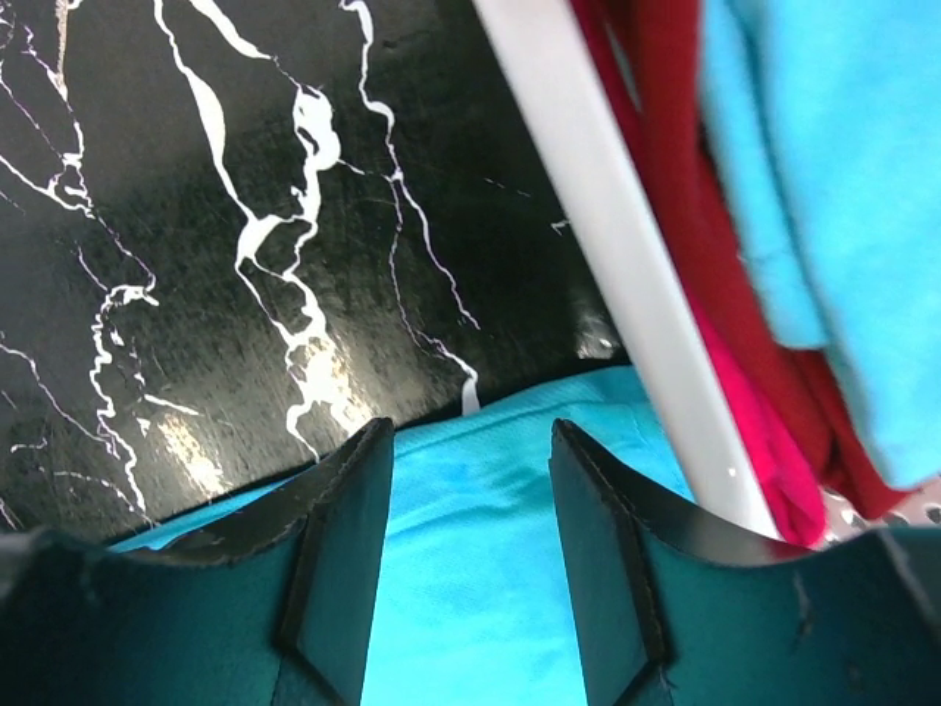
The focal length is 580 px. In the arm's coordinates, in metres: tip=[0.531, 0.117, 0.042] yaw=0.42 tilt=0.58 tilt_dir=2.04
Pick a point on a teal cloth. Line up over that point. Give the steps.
Teal cloth: pixel (472, 624)
Going straight down, the gripper lands at: (474, 394)
Error right in the image ≈ -0.002 m
Error up in the image ≈ -0.090 m
Image right, in the arm's axes = (cos(yaw), sin(yaw)) = (cos(0.42), sin(0.42)) = (0.913, 0.408)
Image up, in the arm's axes = (-sin(yaw), cos(yaw)) = (-0.408, 0.913)
Move = error right * image right + error up * image up = -0.002 * (0.913, 0.408) + (-0.090) * (-0.408, 0.913) = (0.035, -0.083) m
Target = tip + move = (0.531, 0.117) + (0.035, -0.083) = (0.566, 0.034) m
Distance to move = sqrt(0.035^2 + (-0.083)^2) = 0.090 m
Lined up to begin with (within 0.02 m)? 0.090 >= 0.02, so no
